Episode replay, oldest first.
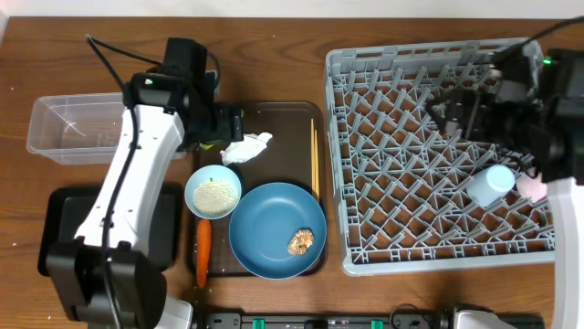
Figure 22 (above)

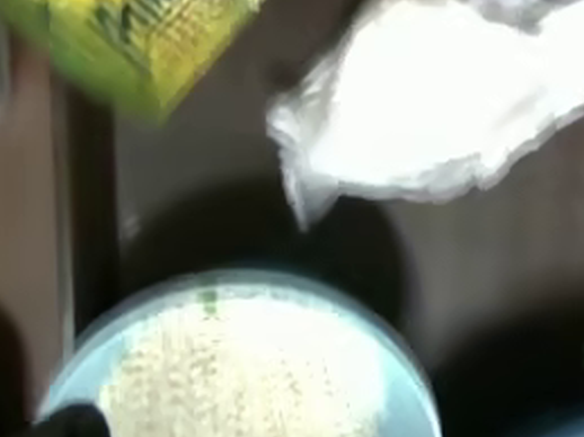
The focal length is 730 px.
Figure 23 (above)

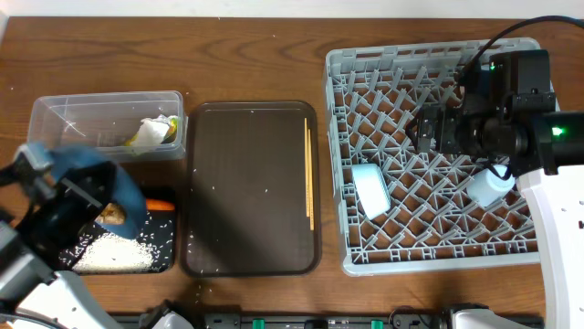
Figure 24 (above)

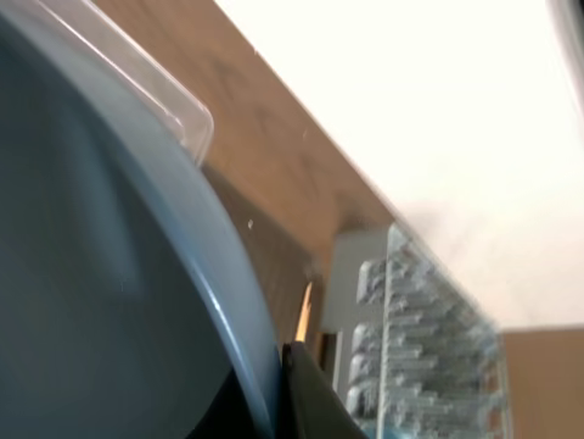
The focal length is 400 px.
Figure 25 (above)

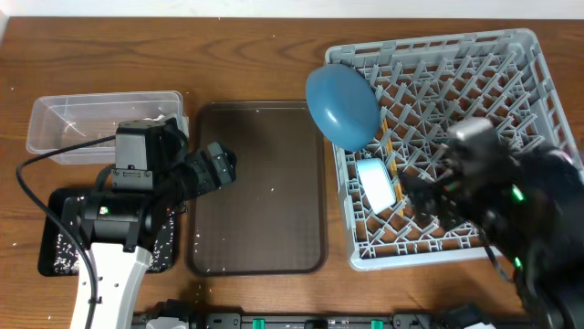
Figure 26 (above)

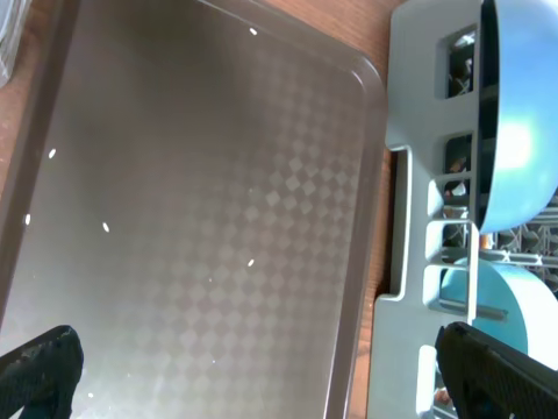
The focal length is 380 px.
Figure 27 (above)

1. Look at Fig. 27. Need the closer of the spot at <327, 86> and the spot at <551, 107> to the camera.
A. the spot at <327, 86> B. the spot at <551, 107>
B
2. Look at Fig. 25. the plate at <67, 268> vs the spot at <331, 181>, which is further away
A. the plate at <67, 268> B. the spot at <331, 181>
B
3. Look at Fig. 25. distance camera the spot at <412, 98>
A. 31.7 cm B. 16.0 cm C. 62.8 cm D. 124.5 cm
C
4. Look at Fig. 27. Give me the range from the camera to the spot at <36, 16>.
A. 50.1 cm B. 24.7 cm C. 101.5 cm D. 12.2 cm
B
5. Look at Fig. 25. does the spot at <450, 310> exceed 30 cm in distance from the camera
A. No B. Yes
B
